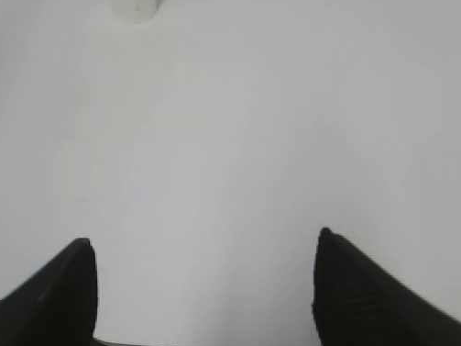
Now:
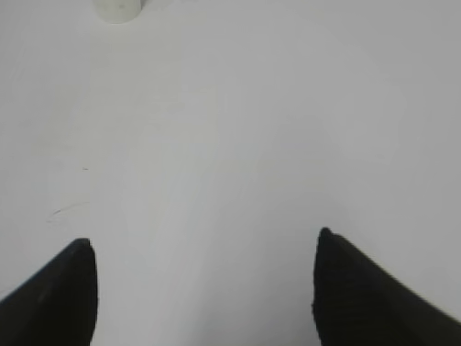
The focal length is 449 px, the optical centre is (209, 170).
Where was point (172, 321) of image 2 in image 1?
[187, 300]
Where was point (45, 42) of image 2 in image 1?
[67, 43]
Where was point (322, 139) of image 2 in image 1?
[328, 131]
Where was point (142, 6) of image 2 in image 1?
[157, 7]
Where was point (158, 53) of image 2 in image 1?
[172, 52]
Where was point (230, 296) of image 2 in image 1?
[240, 278]
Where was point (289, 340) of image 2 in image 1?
[294, 318]
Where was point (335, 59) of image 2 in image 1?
[342, 54]
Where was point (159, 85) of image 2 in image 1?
[174, 82]
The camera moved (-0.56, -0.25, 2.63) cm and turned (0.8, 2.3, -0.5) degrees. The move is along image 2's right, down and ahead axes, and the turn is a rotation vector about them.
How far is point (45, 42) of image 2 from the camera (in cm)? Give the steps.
Match in image 1: (67, 43)
Lens distortion: small
Corrected for the turn = (67, 43) rotated by (-0.8, -2.3, 0.5) degrees = (49, 47)
Shift in y = 47 - 42 = 5 px, too small to triangulate
Depth ~ 50.0 cm
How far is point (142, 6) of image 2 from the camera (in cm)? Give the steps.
Match in image 1: (157, 7)
Lens distortion: small
Corrected for the turn = (157, 7) rotated by (-0.8, -2.3, 0.5) degrees = (140, 13)
Shift in y = 13 - 6 = 7 px, too small to triangulate
Depth ~ 53.3 cm
